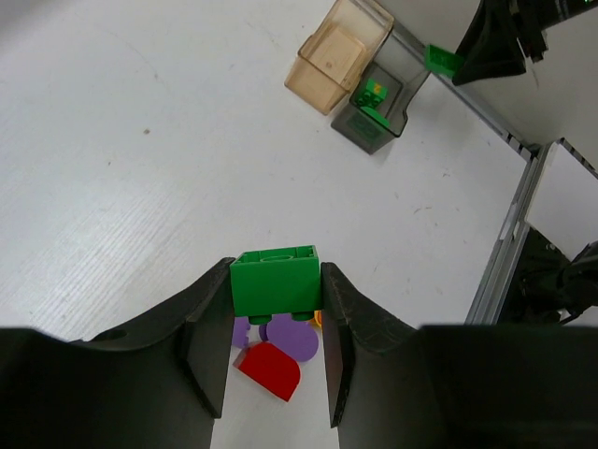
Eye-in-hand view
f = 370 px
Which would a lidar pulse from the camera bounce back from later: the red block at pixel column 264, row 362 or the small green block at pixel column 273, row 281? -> The red block
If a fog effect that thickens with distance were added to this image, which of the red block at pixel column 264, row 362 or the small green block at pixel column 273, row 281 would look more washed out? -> The red block
